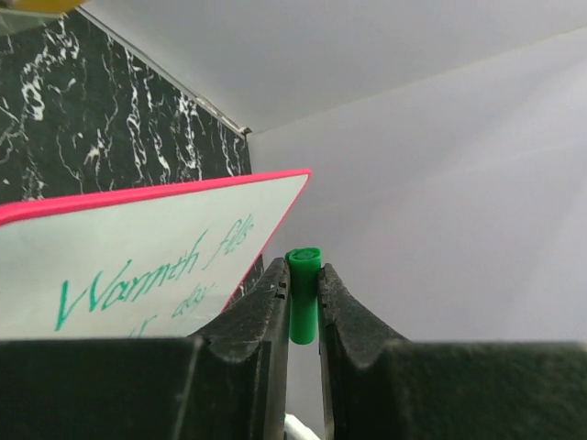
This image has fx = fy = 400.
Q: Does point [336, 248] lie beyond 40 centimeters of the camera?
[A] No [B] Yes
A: [B] Yes
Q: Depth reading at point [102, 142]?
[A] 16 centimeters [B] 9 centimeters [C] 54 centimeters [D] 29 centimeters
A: [C] 54 centimeters
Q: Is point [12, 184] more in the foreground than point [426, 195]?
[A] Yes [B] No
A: [A] Yes
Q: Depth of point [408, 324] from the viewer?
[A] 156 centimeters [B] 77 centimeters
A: [B] 77 centimeters
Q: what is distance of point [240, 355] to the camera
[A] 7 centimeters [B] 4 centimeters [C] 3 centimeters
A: [A] 7 centimeters
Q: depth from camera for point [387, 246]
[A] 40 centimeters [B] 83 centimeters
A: [B] 83 centimeters
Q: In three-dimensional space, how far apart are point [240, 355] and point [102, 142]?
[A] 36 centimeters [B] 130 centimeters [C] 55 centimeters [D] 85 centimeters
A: [C] 55 centimeters
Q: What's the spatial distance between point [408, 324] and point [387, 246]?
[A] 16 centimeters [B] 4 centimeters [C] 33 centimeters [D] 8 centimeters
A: [A] 16 centimeters
